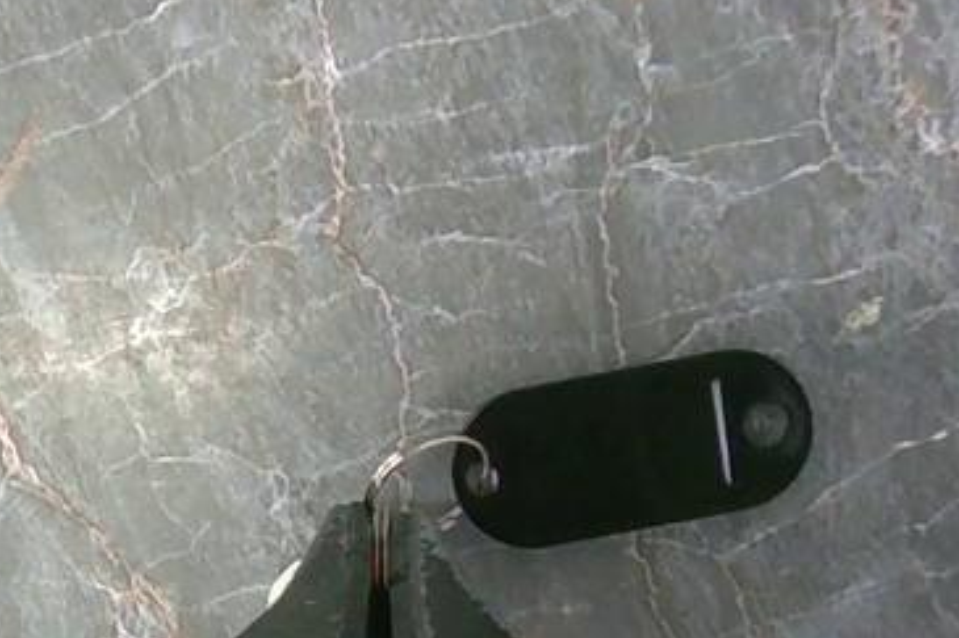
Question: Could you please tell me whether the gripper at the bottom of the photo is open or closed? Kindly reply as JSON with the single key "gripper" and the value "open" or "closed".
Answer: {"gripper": "closed"}

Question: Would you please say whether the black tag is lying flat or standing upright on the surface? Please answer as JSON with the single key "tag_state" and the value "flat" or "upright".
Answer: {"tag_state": "flat"}

Question: check: width of the black oval plastic tag at (631, 447) < 40 mm?
Answer: Yes

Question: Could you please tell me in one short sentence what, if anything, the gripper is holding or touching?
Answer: The gripper is holding the thin metal ring attached to a black oval tag.

